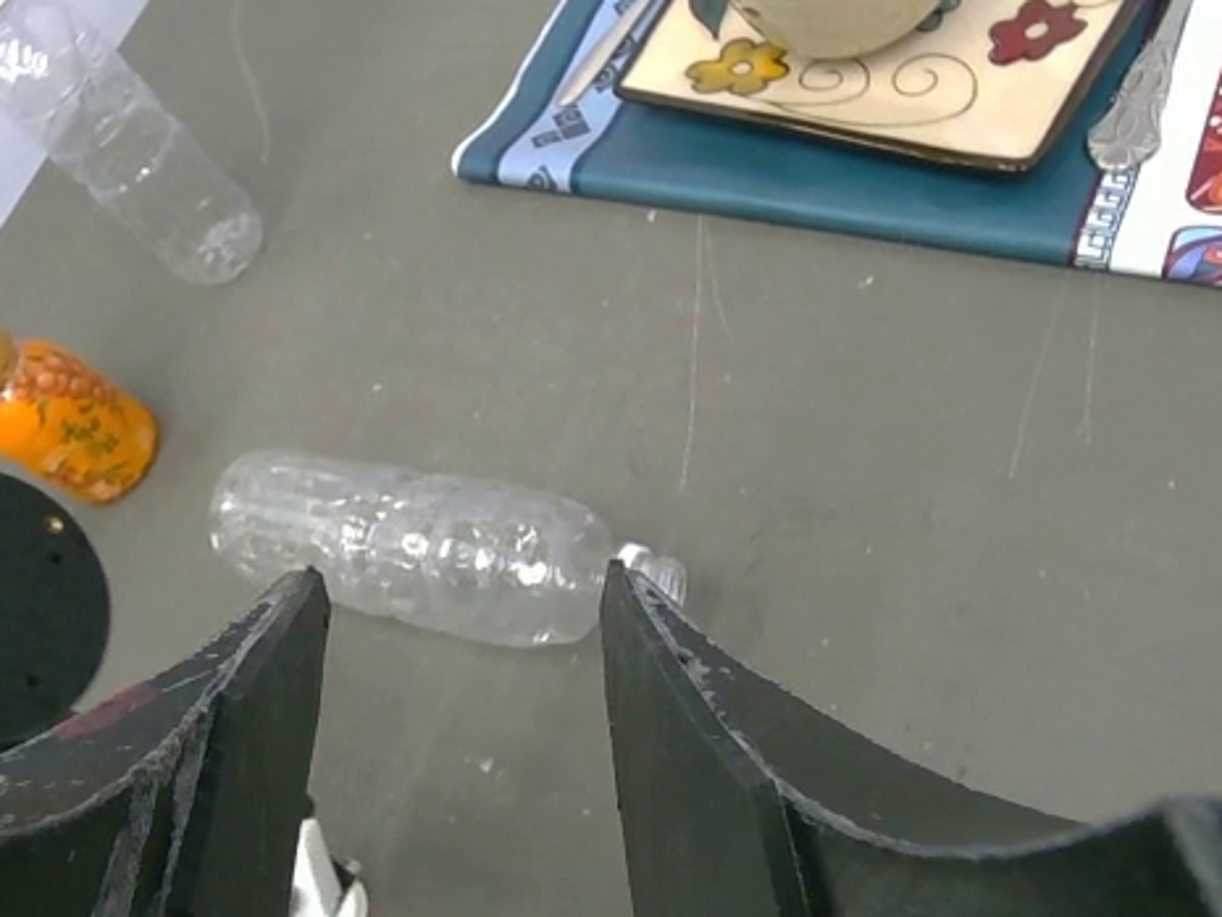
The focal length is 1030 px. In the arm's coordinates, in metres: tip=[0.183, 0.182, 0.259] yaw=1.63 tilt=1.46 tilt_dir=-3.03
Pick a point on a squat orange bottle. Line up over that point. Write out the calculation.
Squat orange bottle: at (35, 403)
Where the gripper would land: (786, 881)
Offset right in the picture ≈ -0.316 m
Offset up in the picture ≈ 0.230 m
Picture right, in the arm's axes = (cos(yaw), sin(yaw)) = (cos(1.63), sin(1.63)) = (-0.059, 0.998)
Picture up, in the arm's axes = (-sin(yaw), cos(yaw)) = (-0.998, -0.059)
Move = offset right * picture right + offset up * picture up = -0.316 * (-0.059, 0.998) + 0.230 * (-0.998, -0.059) = (-0.211, -0.329) m
Goal = tip + move = (0.183, 0.182) + (-0.211, -0.329) = (-0.028, -0.147) m
Distance to move = sqrt((-0.211)^2 + (-0.329)^2) = 0.391 m
Lined up to begin with (within 0.02 m)? 0.391 >= 0.02, so no
